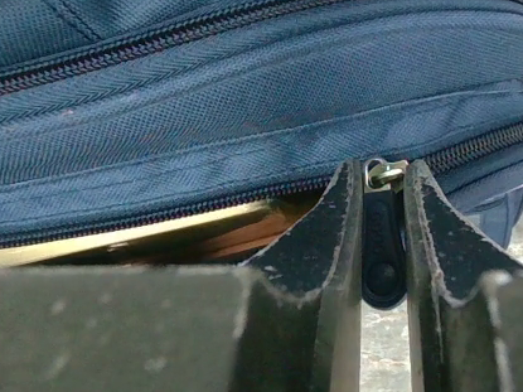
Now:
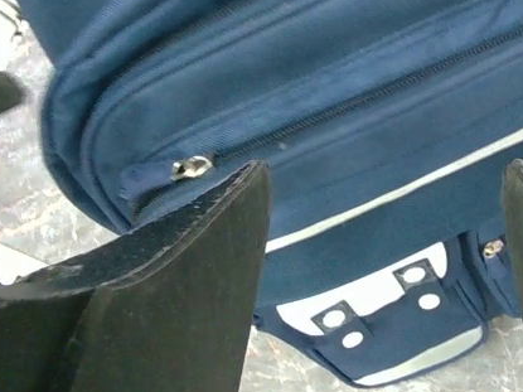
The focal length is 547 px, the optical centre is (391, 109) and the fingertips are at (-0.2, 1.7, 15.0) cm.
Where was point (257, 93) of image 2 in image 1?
[28, 179]
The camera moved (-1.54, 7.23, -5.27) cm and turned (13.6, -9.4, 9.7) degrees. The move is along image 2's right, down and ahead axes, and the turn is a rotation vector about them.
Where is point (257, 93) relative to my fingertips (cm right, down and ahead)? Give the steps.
In image 1: (28, 179)
Lens distortion: small
Without the rotation = (28, 179) rotated by (-13.6, 9.4, -9.7) degrees = (152, 358)
Disparity in y = 358 - 93 = 265 px
Pixels from centre = 358 - 109 = 249 px
Depth = (focal length * move down - pixels from centre * move ahead) / disparity = (547 * 7.23 - 249 * (-5.27)) / 265 = (3954.81 - (-1312.23)) / 265 = 5267.04 / 265 = 19.9 cm
Right of the camera = (x - centre x) * depth / focal length = (257 - 391) * 19.9 / 547 = -4.9 cm
Down from the camera = (y - centre y) * depth / focal length = (93 - 109) * 19.9 / 547 = -0.6 cm
Offset = (right, down, depth) - fingertips = (-4.9, -0.6, 19.9) - (-0.2, 1.7, 15.0) = (-4.7, -2.3, 4.9) cm
Between the fingers? no
